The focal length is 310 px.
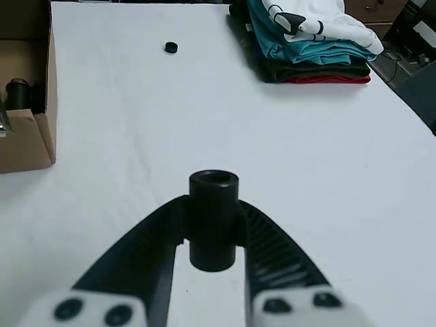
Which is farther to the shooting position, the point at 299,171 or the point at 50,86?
the point at 299,171

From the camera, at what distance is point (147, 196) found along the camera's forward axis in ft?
0.874

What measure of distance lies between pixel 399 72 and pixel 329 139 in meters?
2.042

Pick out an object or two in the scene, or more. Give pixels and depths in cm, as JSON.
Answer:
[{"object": "sleeve", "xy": [213, 205], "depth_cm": 12.1}]

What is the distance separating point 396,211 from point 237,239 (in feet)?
0.837

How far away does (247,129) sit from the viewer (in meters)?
0.345

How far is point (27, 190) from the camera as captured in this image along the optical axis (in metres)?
0.247

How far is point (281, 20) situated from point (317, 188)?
209mm

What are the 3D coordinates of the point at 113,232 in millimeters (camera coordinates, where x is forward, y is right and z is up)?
(241, -87, -54)

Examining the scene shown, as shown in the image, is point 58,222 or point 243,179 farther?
point 243,179

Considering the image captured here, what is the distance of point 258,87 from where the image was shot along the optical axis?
0.396 m

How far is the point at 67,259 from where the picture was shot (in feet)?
0.729

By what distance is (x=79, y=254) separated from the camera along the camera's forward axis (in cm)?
22.6

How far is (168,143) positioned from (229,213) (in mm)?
197

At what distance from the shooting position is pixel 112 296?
0.078m

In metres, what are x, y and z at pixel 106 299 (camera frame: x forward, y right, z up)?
(0.077, -0.029, -0.034)

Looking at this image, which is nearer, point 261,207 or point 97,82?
point 261,207

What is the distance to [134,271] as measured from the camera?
8.9cm
